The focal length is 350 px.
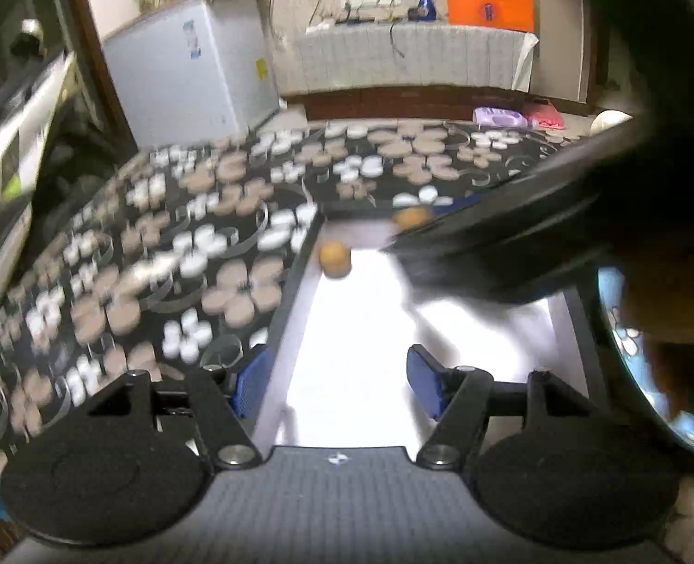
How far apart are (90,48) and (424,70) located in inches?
75.44

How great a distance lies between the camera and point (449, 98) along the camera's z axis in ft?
4.815

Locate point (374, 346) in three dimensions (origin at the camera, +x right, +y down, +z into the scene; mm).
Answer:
(18, 41, 217)

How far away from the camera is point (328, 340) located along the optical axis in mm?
225

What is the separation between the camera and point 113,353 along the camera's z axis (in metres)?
0.238

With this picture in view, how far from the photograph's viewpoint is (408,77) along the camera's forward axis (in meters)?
1.445

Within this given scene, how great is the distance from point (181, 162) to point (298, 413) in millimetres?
472

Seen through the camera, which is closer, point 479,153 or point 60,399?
point 60,399

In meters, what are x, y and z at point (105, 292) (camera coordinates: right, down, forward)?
(-0.249, 0.013, 0.293)

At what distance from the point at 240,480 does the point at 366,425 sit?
13.8 cm

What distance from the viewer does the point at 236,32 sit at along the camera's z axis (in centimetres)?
140.0

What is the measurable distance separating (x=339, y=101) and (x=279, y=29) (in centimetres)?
72.0

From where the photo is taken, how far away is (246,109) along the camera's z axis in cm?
166.6

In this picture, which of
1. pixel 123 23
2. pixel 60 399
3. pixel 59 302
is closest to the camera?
pixel 60 399

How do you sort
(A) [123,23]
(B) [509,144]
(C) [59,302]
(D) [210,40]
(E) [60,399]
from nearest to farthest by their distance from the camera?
(E) [60,399] → (C) [59,302] → (B) [509,144] → (D) [210,40] → (A) [123,23]

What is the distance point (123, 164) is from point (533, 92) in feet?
7.103

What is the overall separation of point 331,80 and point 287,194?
4.936ft

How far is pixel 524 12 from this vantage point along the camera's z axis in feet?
3.384

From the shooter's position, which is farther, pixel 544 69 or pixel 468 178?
pixel 544 69

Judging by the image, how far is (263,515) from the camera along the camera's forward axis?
1.71 inches

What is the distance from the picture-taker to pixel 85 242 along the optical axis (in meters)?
0.374

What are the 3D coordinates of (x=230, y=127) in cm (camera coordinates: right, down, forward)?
(-61.2, -81.4, 162.6)
